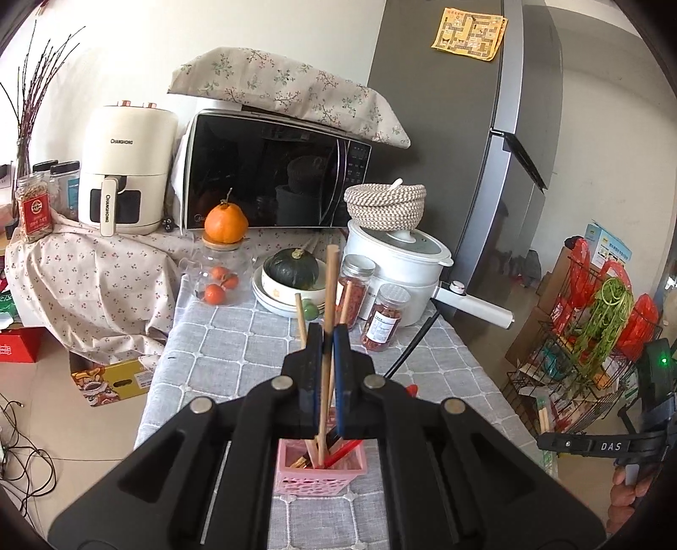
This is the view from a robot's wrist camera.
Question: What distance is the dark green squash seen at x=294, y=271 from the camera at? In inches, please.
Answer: Depth: 19.1 in.

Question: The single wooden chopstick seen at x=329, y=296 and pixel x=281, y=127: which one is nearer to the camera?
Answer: The single wooden chopstick seen at x=329, y=296, it seems.

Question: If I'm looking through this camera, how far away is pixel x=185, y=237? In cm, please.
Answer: Roughly 51.9 cm.

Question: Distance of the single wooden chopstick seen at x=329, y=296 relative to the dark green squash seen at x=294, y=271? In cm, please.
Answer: Just about 36.0 cm.

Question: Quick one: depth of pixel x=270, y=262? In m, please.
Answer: Estimated at 0.513 m.

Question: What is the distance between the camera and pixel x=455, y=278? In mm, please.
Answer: It's roughly 651 mm from the lens.

